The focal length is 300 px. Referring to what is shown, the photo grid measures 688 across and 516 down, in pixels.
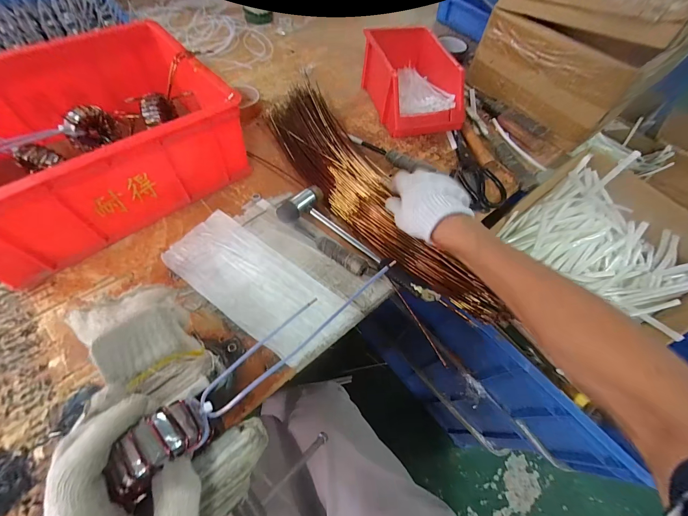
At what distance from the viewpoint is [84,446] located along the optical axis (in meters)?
0.178

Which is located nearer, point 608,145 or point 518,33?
point 518,33

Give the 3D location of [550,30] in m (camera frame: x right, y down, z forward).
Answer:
(0.379, -0.418, 0.545)

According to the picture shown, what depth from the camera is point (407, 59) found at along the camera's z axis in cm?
72.5

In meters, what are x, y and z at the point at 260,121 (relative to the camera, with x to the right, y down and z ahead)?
(-0.177, -0.290, 0.630)

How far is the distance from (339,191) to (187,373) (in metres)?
0.364

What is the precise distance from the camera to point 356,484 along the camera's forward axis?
0.416 metres

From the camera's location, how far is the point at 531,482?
40.54 inches

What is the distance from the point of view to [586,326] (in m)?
0.258

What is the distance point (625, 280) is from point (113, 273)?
0.931m

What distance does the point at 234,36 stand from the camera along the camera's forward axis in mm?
804

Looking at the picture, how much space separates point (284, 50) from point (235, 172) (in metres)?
0.492

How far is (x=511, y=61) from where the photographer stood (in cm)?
62.1

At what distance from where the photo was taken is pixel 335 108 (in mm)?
679

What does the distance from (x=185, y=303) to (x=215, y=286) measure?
0.045 m

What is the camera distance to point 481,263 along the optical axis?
1.090 feet

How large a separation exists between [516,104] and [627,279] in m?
0.434

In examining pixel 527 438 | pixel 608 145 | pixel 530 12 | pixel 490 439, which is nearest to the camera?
pixel 530 12

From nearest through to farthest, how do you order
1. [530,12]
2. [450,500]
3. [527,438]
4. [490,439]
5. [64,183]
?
[64,183] → [530,12] → [527,438] → [490,439] → [450,500]

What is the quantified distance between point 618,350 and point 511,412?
480mm

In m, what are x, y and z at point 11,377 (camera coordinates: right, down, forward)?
(-0.397, 0.143, 0.354)

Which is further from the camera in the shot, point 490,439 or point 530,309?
point 490,439
